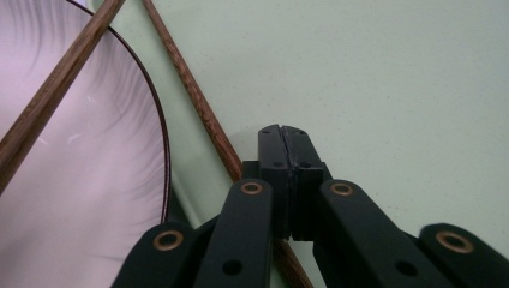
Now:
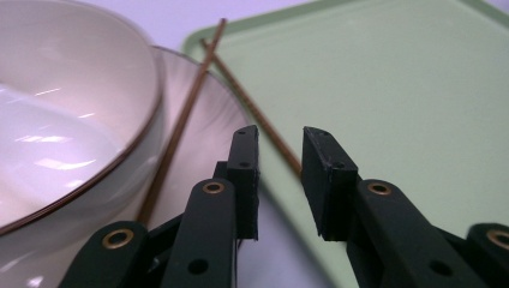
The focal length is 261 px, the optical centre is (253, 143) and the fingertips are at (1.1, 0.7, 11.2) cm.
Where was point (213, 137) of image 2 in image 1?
[120, 146]
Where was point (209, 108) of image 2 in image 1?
[116, 97]
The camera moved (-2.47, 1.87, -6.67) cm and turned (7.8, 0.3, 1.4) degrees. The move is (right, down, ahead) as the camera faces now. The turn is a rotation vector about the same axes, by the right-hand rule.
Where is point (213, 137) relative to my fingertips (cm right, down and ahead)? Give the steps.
In image 1: (120, 146)
Lens distortion: small
With the camera's turn undone = (120, 146) rotated by (-7.8, -0.3, -1.4) degrees = (117, 185)
Shift in x = 117 - 213 = -96 px
Pixels from centre = 117 - 253 = -136 px
Depth = (focal length * move right - pixels from centre * move ahead) / shift = (261 * (-2.47) - (-136) * (-6.67)) / (-96) = (-644.67 - 907.12) / (-96) = -1551.79 / (-96) = 16.2 cm
Right of the camera = (x - centre x) * depth / focal length = (213 - 253) * 16.2 / 261 = -2.5 cm
Down from the camera = (y - centre y) * depth / focal length = (137 - 143) * 16.2 / 261 = -0.4 cm
Offset = (right, down, depth) - fingertips = (-2.5, -0.4, 16.2) - (1.1, 0.7, 11.2) = (-3.6, -1.1, 5.0) cm
Between the fingers? no
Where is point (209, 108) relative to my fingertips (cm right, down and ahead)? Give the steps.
In image 1: (116, 97)
Lens distortion: small
With the camera's turn undone = (116, 97) rotated by (-7.8, -0.3, -1.4) degrees = (115, 136)
Shift in x = 115 - 209 = -94 px
Pixels from centre = 115 - 253 = -138 px
Depth = (focal length * move right - pixels from centre * move ahead) / shift = (261 * (-2.47) - (-138) * (-6.67)) / (-94) = (-644.67 - 920.46) / (-94) = -1565.13 / (-94) = 16.7 cm
Right of the camera = (x - centre x) * depth / focal length = (209 - 253) * 16.7 / 261 = -2.8 cm
Down from the camera = (y - centre y) * depth / focal length = (108 - 143) * 16.7 / 261 = -2.2 cm
Offset = (right, down, depth) - fingertips = (-2.8, -2.2, 16.7) - (1.1, 0.7, 11.2) = (-3.9, -2.9, 5.5) cm
Between the fingers? no
